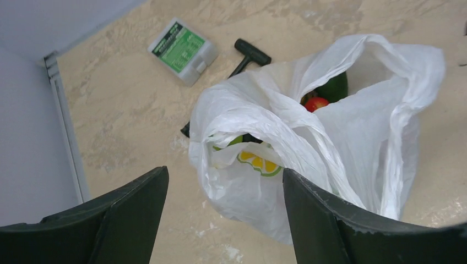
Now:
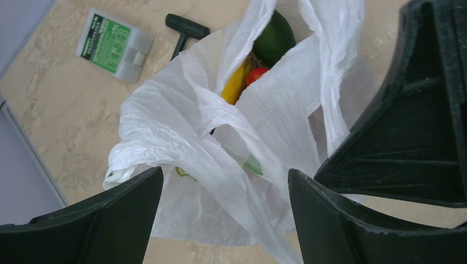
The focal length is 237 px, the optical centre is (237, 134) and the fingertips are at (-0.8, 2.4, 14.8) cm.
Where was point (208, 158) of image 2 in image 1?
[302, 143]
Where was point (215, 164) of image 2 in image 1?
[306, 149]
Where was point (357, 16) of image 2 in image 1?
[437, 76]
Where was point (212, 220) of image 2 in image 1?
[267, 206]
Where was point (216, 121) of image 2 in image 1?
[300, 121]
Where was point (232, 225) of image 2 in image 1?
[279, 217]
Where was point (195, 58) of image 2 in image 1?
[269, 76]
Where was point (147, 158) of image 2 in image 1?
[255, 128]
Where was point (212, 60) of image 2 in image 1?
[280, 81]
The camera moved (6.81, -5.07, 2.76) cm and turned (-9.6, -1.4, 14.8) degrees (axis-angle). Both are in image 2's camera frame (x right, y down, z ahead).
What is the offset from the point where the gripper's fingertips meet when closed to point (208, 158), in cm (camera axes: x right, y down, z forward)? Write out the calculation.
Match in image 1: (302, 143)
Lens distortion: small
Without the rotation = (302, 143) rotated by (9.6, 1.4, -14.8) degrees = (304, 85)
Disparity in x = 304 - 208 = 96 px
Pixels from centre = 304 - 237 = 67 px
Depth = (focal length * move right - pixels from centre * move ahead) / disparity = (237 * 6.81 - 67 * 2.76) / 96 = (1613.97 - 184.92) / 96 = 1429.05 / 96 = 14.9 cm
Right of the camera = (x - centre x) * depth / focal length = (208 - 237) * 14.9 / 237 = -1.8 cm
Down from the camera = (y - centre y) * depth / focal length = (158 - 134) * 14.9 / 237 = 1.5 cm
From the fingertips = (right, down, depth) - fingertips = (-1.8, 1.5, 14.9) - (-0.8, 2.4, 14.8) = (-1.0, -0.9, 0.1) cm
Is that point where the fingertips would close? maybe
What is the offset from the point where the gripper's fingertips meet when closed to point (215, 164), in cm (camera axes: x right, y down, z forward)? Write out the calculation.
Match in image 1: (306, 149)
Lens distortion: small
Without the rotation = (306, 149) rotated by (9.6, 1.4, -14.8) degrees = (309, 90)
Disparity in x = 309 - 215 = 94 px
Pixels from centre = 309 - 237 = 72 px
Depth = (focal length * move right - pixels from centre * move ahead) / disparity = (237 * 6.81 - 72 * 2.76) / 94 = (1613.97 - 198.72) / 94 = 1415.25 / 94 = 15.1 cm
Right of the camera = (x - centre x) * depth / focal length = (215 - 237) * 15.1 / 237 = -1.4 cm
Down from the camera = (y - centre y) * depth / focal length = (164 - 134) * 15.1 / 237 = 1.9 cm
From the fingertips = (right, down, depth) - fingertips = (-1.4, 1.9, 15.1) - (-0.8, 2.4, 14.8) = (-0.6, -0.5, 0.3) cm
Is that point where the fingertips would close? yes
